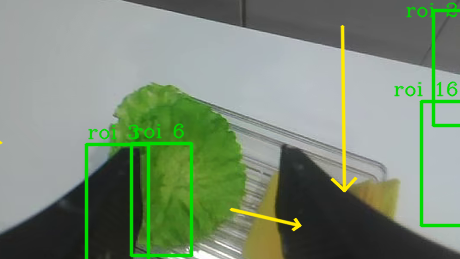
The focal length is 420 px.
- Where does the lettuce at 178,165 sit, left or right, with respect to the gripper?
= left
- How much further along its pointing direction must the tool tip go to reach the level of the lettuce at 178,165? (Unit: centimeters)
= 20
